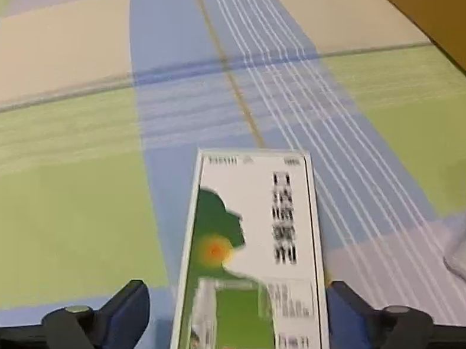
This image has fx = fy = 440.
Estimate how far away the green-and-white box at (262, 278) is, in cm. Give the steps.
True size ≈ 5.2 cm
Endpoints: (179, 278), (324, 278)
Apparent size = 324 - 179 = 145 px
Distance = focal length × true size / apparent size = 440 × 5.2 / 145 = 15.8 cm
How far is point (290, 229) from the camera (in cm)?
17.0
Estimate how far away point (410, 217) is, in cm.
22.2
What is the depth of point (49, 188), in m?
0.237
